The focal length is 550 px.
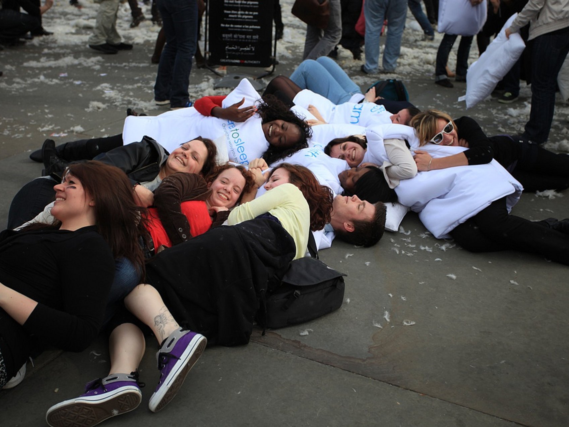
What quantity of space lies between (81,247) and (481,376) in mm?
1647

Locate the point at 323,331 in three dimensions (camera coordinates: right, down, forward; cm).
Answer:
(18, 54, 250)

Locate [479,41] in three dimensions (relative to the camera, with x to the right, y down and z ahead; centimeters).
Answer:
(277, -245, 784)

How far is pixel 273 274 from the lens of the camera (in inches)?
95.7

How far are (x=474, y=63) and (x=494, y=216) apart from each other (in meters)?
2.74

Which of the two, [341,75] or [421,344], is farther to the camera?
[341,75]

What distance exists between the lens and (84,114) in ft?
17.8

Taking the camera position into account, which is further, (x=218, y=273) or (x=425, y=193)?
(x=425, y=193)

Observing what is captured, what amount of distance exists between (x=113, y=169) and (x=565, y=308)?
2269 mm

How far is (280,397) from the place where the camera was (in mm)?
2076

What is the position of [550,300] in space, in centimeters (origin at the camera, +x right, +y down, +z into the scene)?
(137, 45, 284)

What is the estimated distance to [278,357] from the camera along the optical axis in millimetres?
2314

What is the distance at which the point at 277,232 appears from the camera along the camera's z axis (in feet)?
8.26

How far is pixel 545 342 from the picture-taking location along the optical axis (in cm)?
250

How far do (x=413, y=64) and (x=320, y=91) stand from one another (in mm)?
3988

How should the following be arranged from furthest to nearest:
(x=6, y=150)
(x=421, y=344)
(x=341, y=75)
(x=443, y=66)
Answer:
(x=443, y=66)
(x=341, y=75)
(x=6, y=150)
(x=421, y=344)

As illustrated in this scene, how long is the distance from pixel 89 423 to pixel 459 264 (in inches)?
86.3

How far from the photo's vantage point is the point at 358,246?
334 centimetres

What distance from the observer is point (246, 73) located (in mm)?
7426

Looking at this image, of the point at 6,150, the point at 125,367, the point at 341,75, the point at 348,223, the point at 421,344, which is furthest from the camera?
the point at 341,75

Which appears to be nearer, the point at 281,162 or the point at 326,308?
the point at 326,308

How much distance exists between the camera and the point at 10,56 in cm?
751

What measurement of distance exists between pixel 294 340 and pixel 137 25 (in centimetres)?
887
